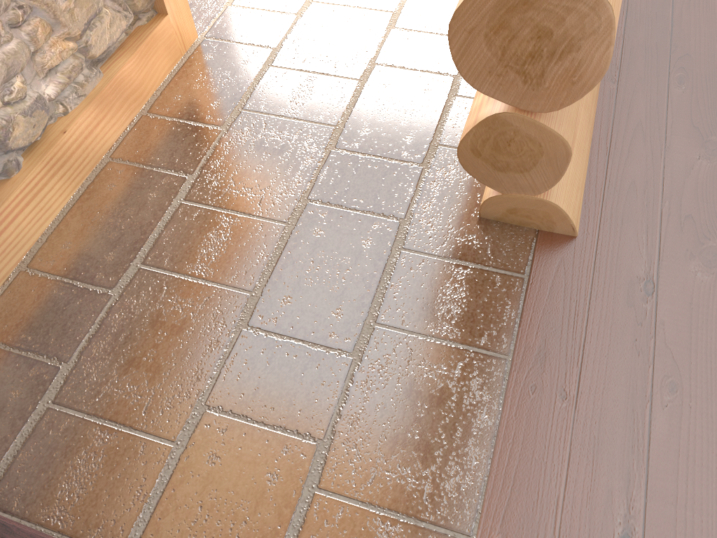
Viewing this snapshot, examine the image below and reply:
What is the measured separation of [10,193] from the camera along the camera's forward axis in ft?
6.61

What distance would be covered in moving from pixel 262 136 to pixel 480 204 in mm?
901

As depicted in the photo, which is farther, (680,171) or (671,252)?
(680,171)

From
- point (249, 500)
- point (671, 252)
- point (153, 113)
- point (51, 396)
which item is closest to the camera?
point (249, 500)

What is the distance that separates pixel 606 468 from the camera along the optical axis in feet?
5.25

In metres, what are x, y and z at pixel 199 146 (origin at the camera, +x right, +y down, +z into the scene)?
(-0.62, -0.48, 2.41)

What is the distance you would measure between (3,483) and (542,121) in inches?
69.5

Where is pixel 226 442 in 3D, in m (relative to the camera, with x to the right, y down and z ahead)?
(-0.36, 0.47, 1.69)

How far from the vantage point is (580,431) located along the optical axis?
166cm

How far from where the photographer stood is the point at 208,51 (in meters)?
2.78

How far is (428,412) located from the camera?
1714mm

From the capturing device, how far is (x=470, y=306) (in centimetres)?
191

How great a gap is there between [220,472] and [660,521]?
1114 millimetres

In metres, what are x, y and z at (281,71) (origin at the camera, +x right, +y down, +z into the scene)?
(-0.33, -0.84, 2.66)

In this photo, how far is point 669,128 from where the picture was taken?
2.33 meters

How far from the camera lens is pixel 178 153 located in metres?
2.39

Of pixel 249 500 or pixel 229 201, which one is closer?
pixel 249 500

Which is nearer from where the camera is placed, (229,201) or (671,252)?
(671,252)

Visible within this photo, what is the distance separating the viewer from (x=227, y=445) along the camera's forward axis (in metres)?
1.69

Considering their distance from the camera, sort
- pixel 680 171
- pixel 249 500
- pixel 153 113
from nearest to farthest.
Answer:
pixel 249 500
pixel 680 171
pixel 153 113

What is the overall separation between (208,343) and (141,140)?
3.30 ft

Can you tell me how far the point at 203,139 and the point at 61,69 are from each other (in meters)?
0.54

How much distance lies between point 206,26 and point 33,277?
4.84ft
